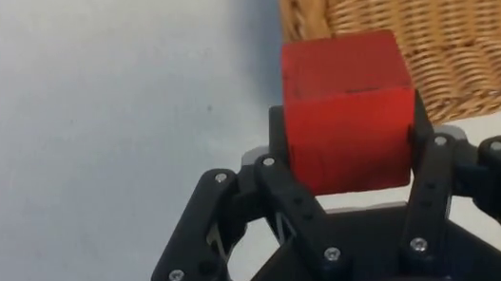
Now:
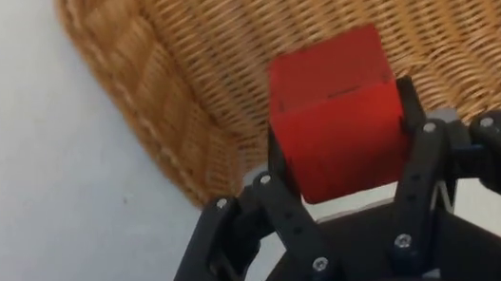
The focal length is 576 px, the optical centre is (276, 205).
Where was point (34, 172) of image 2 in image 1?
[134, 58]
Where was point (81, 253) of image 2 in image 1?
[146, 158]
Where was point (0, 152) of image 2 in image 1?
[108, 26]
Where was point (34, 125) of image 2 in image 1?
[154, 7]
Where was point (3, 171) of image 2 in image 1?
[102, 48]
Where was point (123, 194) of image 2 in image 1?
[212, 104]
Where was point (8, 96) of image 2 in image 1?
out of view
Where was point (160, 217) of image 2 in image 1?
[238, 138]
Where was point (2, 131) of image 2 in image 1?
[119, 4]
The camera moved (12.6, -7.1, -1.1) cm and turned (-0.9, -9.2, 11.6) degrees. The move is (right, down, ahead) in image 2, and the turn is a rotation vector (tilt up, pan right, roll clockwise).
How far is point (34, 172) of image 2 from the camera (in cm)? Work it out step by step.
In image 1: (134, 58)
Lens distortion: small
With the camera's turn undone = (134, 58) rotated by (0.9, 9.2, -11.6) degrees = (202, 74)
Shift in x = 202 - 34 = 168 px
Pixels from centre = 202 - 276 = -74 px
Depth = (focal length * move right - pixels from centre * move ahead) / shift = (576 * 12.6 - (-74) * (-1.1)) / 168 = (7257.6 - 81.4) / 168 = 7176.2 / 168 = 42.7 cm
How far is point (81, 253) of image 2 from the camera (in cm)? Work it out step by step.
In image 1: (146, 158)
Lens distortion: small
With the camera's turn undone = (146, 158) rotated by (0.9, 9.2, -11.6) degrees = (232, 167)
Shift in x = 232 - 81 = 151 px
Pixels from centre = 232 - 276 = -44 px
Depth = (focal length * move right - pixels from centre * move ahead) / shift = (576 * 12.6 - (-44) * (-1.1)) / 151 = (7257.6 - 48.4) / 151 = 7209.2 / 151 = 47.7 cm
